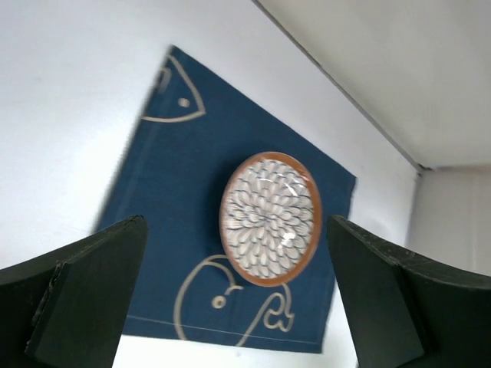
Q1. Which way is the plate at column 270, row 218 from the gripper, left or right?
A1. right

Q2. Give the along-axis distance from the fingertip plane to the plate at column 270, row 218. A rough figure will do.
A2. ~19 centimetres

